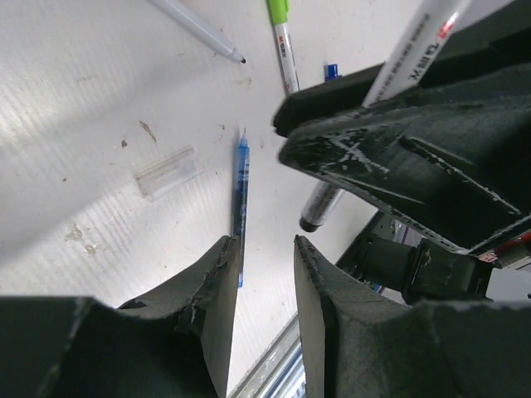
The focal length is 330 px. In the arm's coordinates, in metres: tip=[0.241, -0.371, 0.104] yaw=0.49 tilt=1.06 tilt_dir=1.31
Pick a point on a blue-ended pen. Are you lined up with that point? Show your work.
Blue-ended pen: at (242, 167)
Spot straight below the gripper: (162, 214)
Offset right in the picture ≈ 0.063 m
Offset up in the picture ≈ 0.025 m
Picture right, in the arm's axes = (cos(yaw), sin(yaw)) = (cos(0.49), sin(0.49)) = (0.882, 0.471)
Picture up, in the arm's axes = (-sin(yaw), cos(yaw)) = (-0.471, 0.882)
Move = offset right × picture right + offset up × picture up = 0.063 × (0.882, 0.471) + 0.025 × (-0.471, 0.882) = (0.044, 0.052) m
Goal = tip + move = (0.241, -0.371) + (0.044, 0.052) = (0.285, -0.319) m
Length of the move = √(0.044² + 0.052²) = 0.068 m
Lined up (within 0.02 m)? 0.068 ≥ 0.02, so no
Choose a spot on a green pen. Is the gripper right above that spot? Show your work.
Green pen: at (283, 33)
Spot straight below the gripper: (162, 214)
Offset right in the picture ≈ 0.101 m
Offset up in the picture ≈ 0.125 m
Picture right, in the arm's axes = (cos(yaw), sin(yaw)) = (cos(0.49), sin(0.49)) = (0.882, 0.471)
Picture up, in the arm's axes = (-sin(yaw), cos(yaw)) = (-0.471, 0.882)
Move = offset right × picture right + offset up × picture up = 0.101 × (0.882, 0.471) + 0.125 × (-0.471, 0.882) = (0.030, 0.158) m
Goal = tip + move = (0.241, -0.371) + (0.030, 0.158) = (0.271, -0.213) m
Length of the move = √(0.030² + 0.158²) = 0.161 m
Lined up (within 0.02 m)? 0.161 ≥ 0.02, so no
